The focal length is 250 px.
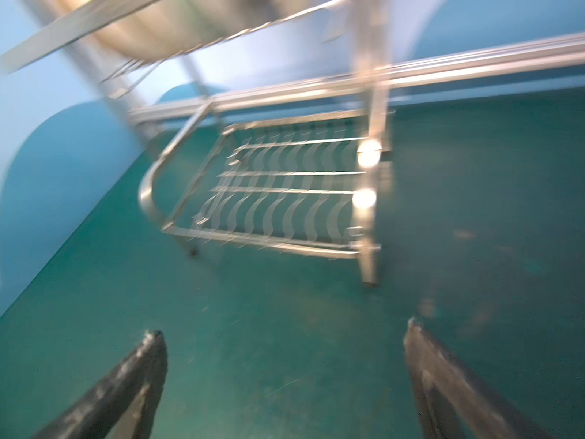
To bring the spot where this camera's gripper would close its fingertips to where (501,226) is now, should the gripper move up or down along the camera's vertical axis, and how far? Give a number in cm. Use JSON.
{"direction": "up", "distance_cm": 3.8}

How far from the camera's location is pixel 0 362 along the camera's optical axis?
434mm

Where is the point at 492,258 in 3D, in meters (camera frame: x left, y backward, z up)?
(-0.239, -0.313, -0.043)

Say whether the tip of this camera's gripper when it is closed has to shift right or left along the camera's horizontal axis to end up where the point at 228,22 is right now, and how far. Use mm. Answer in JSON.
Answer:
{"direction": "left", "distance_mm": 43}

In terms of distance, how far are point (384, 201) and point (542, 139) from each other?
24.3 centimetres

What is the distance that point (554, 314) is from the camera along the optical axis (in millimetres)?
269

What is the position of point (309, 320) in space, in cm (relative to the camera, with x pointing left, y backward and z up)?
(-2.1, -32.9, -12.1)

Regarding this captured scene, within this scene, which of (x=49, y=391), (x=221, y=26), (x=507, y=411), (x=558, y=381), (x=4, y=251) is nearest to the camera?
(x=507, y=411)

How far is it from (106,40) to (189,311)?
0.336m

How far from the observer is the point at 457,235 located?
340mm

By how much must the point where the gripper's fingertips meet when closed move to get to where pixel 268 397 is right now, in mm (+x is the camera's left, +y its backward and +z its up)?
(24, -196, -145)

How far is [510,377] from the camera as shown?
25.2 cm

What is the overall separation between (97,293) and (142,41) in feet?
1.520

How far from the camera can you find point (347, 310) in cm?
32.4

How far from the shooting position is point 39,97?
0.537m

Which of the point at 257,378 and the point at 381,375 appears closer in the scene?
the point at 381,375

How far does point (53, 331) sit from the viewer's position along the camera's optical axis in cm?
43.9

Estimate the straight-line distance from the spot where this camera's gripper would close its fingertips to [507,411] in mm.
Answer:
65

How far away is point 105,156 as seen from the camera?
68.0cm

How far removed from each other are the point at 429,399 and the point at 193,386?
0.323 metres

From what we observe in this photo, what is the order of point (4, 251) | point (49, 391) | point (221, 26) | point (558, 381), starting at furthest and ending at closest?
point (4, 251) → point (49, 391) → point (558, 381) → point (221, 26)

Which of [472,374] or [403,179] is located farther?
[403,179]

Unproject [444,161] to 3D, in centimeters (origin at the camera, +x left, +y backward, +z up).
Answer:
(-24.5, -41.1, 8.9)

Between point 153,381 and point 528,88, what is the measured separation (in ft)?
2.080

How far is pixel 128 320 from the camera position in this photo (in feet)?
1.336

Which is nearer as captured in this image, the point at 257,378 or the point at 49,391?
the point at 257,378
